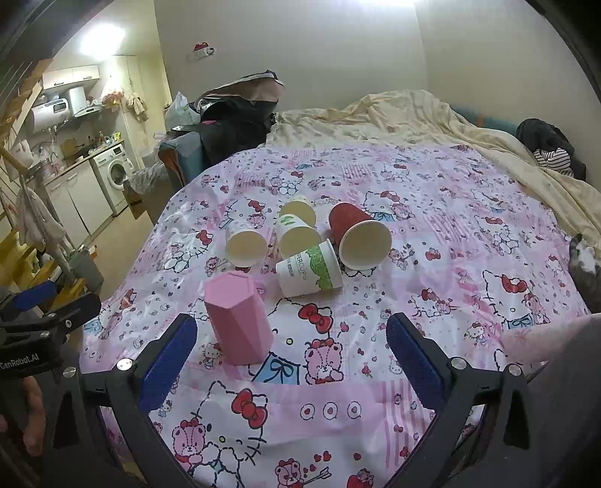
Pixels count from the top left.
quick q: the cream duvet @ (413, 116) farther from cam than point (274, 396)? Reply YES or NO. YES.
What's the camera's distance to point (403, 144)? Around 35.6 in.
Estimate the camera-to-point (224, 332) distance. Around 8.1 in.
